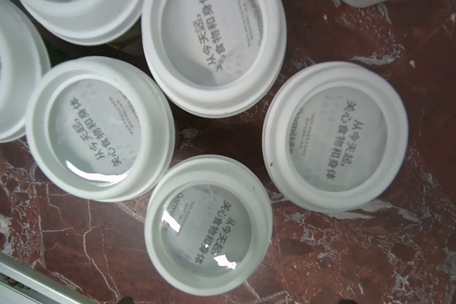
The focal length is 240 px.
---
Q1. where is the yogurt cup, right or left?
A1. Right

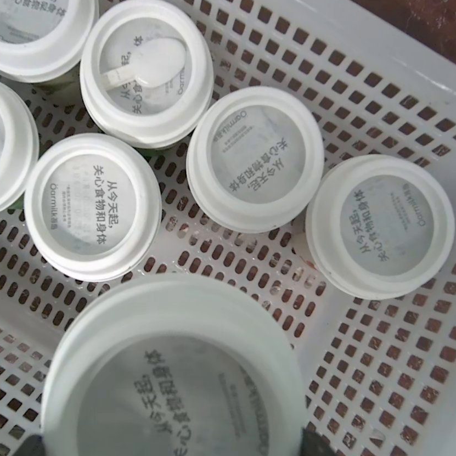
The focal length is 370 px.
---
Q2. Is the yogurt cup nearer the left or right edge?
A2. Left

